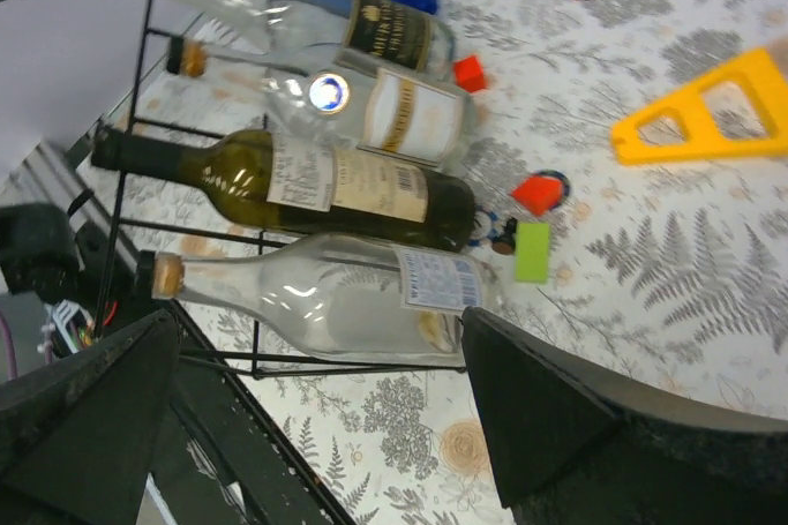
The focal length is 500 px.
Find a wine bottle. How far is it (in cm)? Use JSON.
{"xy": [285, 185], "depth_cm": 34.6}
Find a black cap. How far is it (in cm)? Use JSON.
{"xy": [175, 44], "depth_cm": 35.8}
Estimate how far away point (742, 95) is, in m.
0.406
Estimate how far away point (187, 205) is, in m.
0.599
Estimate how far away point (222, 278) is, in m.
0.314
